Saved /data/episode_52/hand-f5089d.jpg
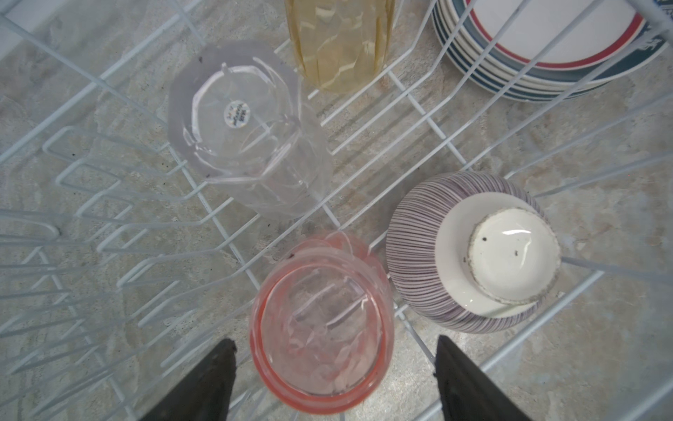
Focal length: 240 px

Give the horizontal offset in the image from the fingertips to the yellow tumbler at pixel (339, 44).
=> Right by 0.008 metres.
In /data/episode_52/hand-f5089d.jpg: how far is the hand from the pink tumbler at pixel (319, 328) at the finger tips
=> 0.010 metres.
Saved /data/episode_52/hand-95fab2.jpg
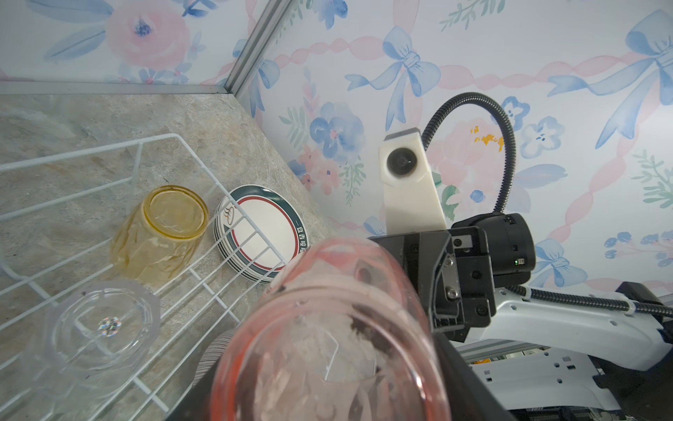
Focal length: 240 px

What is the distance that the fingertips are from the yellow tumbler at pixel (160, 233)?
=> 0.219 metres.
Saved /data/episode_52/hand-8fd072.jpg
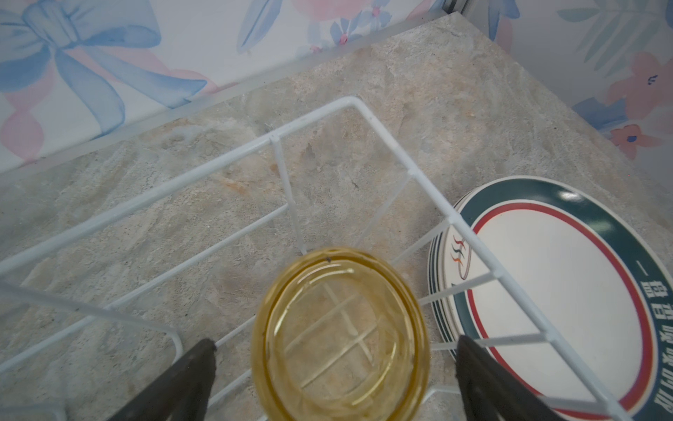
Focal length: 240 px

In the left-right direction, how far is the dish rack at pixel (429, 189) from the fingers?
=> Right by 0.045 metres.
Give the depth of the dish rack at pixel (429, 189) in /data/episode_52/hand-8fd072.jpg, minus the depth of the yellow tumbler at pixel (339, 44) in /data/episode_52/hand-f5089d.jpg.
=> -0.053 metres.
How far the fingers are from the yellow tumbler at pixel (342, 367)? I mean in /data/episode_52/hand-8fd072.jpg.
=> 0.100 metres.
